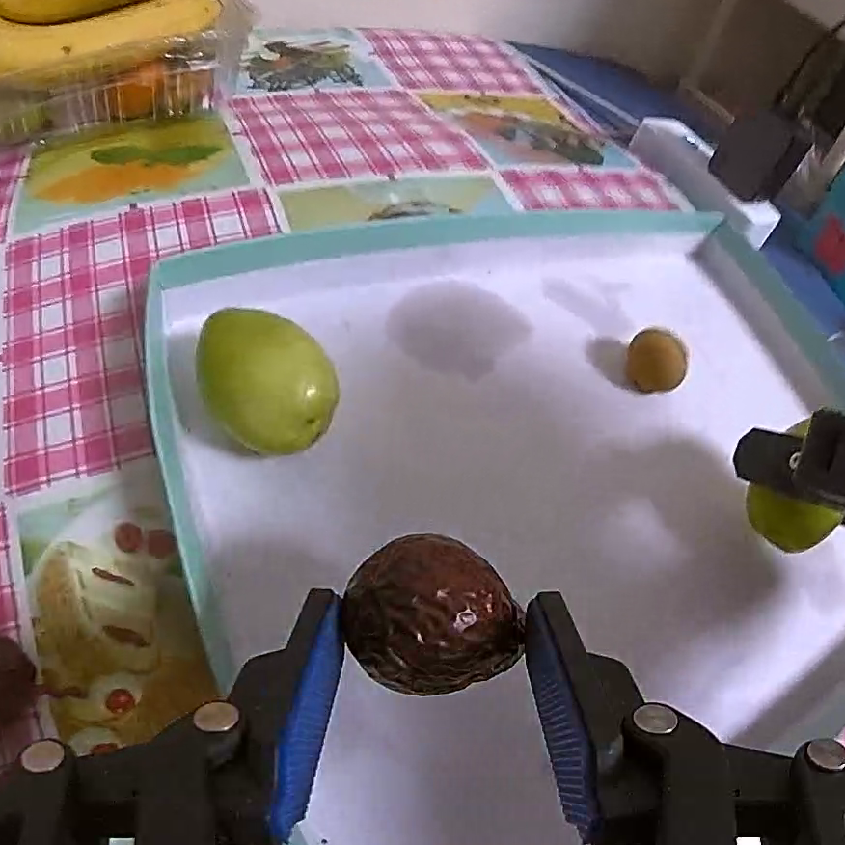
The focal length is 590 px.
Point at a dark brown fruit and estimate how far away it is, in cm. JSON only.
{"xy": [430, 621], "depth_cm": 10.7}
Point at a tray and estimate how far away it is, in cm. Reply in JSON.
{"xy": [484, 421], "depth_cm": 21.0}
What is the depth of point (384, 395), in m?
0.206
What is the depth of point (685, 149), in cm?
34.9
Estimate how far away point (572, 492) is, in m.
0.203
